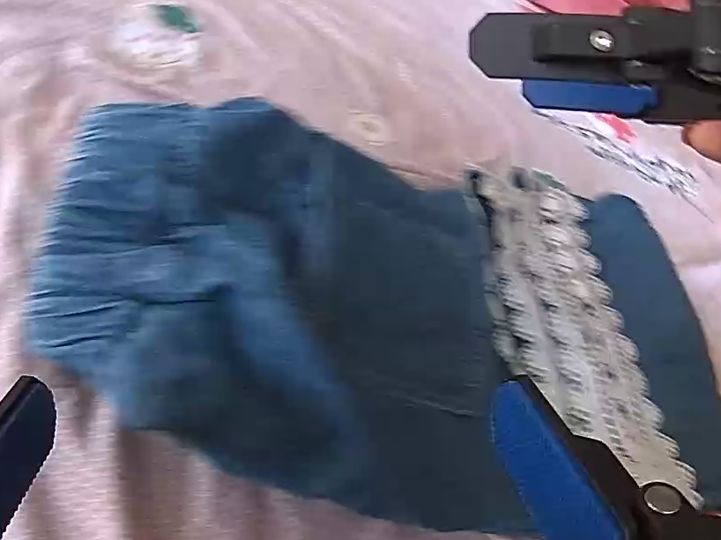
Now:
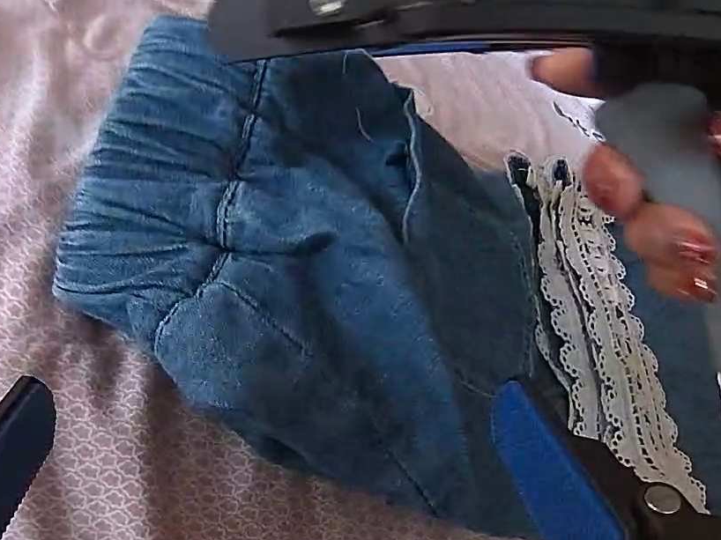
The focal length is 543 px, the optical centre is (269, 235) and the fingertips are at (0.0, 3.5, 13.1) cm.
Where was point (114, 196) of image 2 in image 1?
[63, 269]
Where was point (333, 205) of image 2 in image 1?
[238, 257]
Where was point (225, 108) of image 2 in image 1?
[148, 183]
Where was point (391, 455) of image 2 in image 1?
[314, 464]
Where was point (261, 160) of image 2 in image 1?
[185, 223]
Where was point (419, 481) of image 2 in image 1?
[342, 485]
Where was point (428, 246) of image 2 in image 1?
[348, 275]
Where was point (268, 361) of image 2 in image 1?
[191, 392]
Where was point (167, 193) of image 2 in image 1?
[99, 262]
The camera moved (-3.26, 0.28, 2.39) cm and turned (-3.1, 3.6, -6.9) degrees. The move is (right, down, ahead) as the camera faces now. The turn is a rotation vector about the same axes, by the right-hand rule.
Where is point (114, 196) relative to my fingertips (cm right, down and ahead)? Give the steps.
Match in image 1: (63, 269)
Lens distortion: too large to triangulate
Depth by eye ≈ 12.7 cm
Right of the camera = (x - centre x) * depth / focal length = (114 - 269) * 12.7 / 543 = -3.6 cm
Down from the camera = (y - centre y) * depth / focal length = (196 - 235) * 12.7 / 543 = -0.9 cm
Offset = (right, down, depth) - fingertips = (-3.6, -0.9, 12.7) - (0.0, 3.5, 13.1) = (-3.6, -4.4, -0.4) cm
Would the fingertips close on that exact spot? no
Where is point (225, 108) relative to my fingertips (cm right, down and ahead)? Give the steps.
Match in image 1: (148, 183)
Lens distortion: small
With the camera's turn undone = (148, 183) rotated by (3.1, -3.6, 6.9) degrees = (120, 136)
Disparity in x = 120 - 225 = -105 px
Pixels from centre = 120 - 269 = -149 px
Depth = (focal length * move right - pixels from centre * move ahead) / disparity = (543 * (-3.26) - (-149) * 2.39) / (-105) = (-1770.18 - (-356.11)) / (-105) = -1414.07 / (-105) = 13.5 cm
Right of the camera = (x - centre x) * depth / focal length = (225 - 269) * 13.5 / 543 = -1.1 cm
Down from the camera = (y - centre y) * depth / focal length = (108 - 235) * 13.5 / 543 = -3.2 cm
Offset = (right, down, depth) - fingertips = (-1.1, -3.2, 13.5) - (0.0, 3.5, 13.1) = (-1.1, -6.7, 0.4) cm
Would the fingertips close on that exact spot? no
